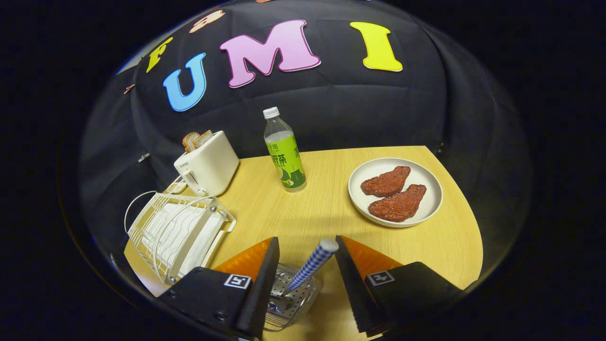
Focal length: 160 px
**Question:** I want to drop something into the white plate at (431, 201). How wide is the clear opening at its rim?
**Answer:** 19.3 centimetres.

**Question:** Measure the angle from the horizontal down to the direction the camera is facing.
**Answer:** 35°.

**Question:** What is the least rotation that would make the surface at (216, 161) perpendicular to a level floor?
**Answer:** 0°.

